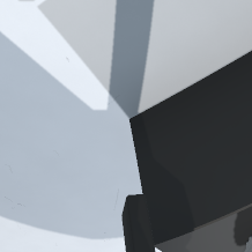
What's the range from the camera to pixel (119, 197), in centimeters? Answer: 25.4 cm
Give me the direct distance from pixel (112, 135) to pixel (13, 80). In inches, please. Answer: 2.9 in
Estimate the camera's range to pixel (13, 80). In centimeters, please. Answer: 16.1 cm
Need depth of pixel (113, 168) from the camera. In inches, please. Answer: 8.9 in
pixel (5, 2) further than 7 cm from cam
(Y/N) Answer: Y
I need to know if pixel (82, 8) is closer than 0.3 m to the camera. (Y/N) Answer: Y
